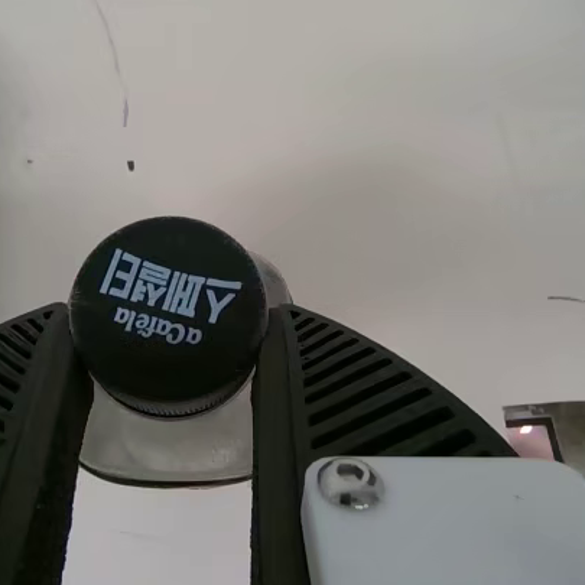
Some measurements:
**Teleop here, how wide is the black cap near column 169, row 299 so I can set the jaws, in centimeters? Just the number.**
3.9

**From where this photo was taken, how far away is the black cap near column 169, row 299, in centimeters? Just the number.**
11.0

